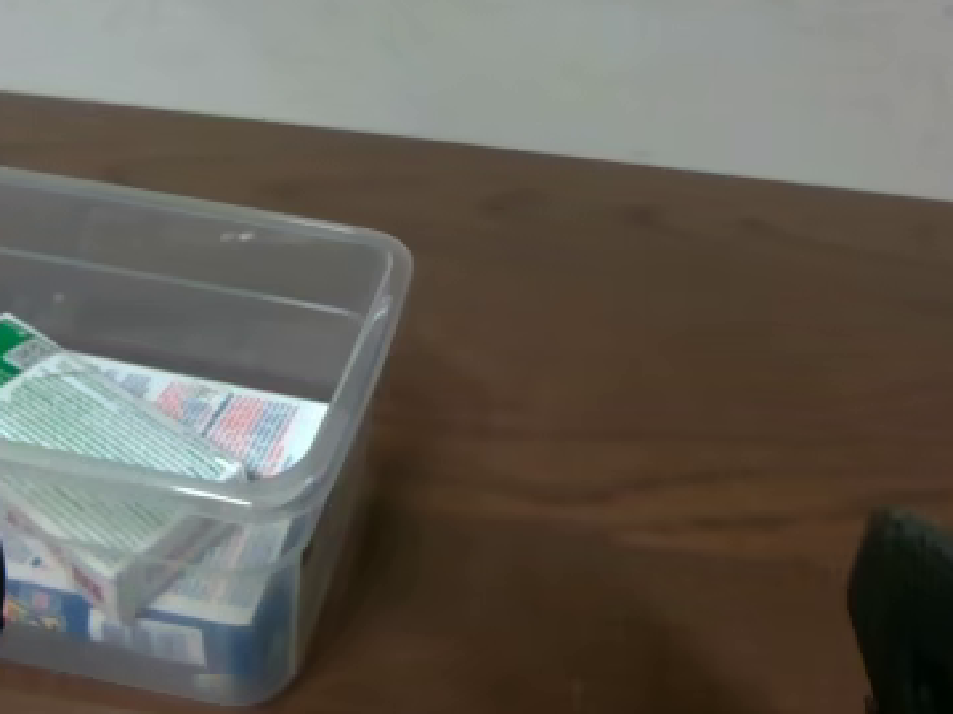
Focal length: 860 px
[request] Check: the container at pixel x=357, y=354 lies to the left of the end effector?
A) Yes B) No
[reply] A
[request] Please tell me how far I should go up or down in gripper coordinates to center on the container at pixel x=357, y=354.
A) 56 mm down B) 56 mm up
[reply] A
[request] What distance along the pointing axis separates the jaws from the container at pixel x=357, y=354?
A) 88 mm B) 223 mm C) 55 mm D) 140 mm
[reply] D
